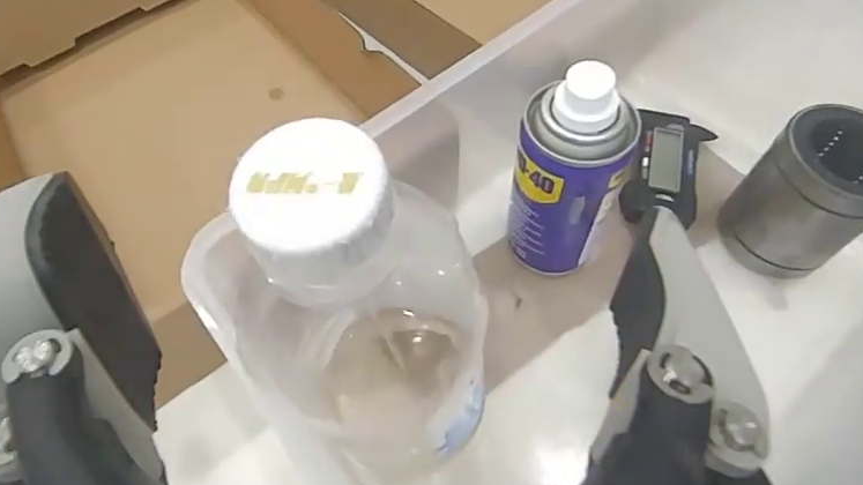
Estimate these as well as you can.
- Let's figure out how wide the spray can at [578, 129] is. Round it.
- 4 centimeters
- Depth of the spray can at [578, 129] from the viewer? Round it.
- 20 centimeters
